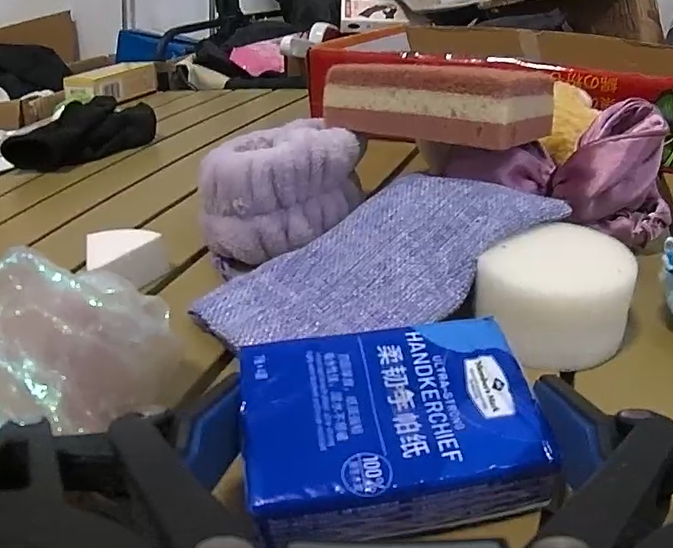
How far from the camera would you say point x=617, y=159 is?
246 millimeters
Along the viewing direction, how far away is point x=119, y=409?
147 millimeters
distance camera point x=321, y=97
447 millimeters
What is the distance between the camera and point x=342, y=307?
192 millimeters
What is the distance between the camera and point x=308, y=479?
121 millimeters
